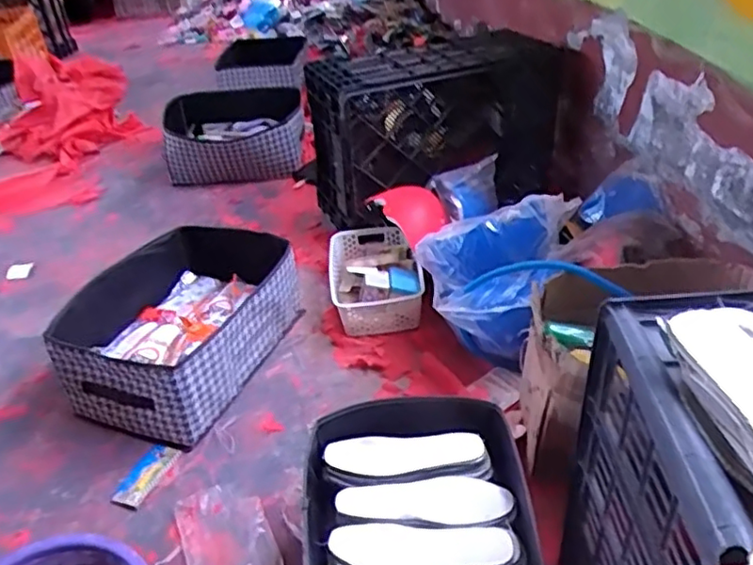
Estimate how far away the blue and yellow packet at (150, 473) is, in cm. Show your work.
Edges: (168, 446), (120, 505)
Real size ≈ 12.8 cm
Size in pixels = √((168 - 120)² + (505 - 446)²) = 76 px
Focal length ≈ 640 px
Distance from the camera = focal length × real size / size in pixels = 640 × 12.8 / 76 = 107.8 cm
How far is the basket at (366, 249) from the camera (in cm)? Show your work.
Edges: (376, 227), (376, 335)
Real size ≈ 24.1 cm
Size in pixels = 335 - 227 = 108 px
Distance from the camera = focal length × real size / size in pixels = 640 × 24.1 / 108 = 142.8 cm
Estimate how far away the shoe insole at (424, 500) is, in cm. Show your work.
Edges: (333, 501), (515, 500)
Real size ≈ 24.0 cm
Size in pixels = √((515 - 333)² + (501 - 500)²) = 182 px
Distance from the camera = focal length × real size / size in pixels = 640 × 24.0 / 182 = 84.4 cm
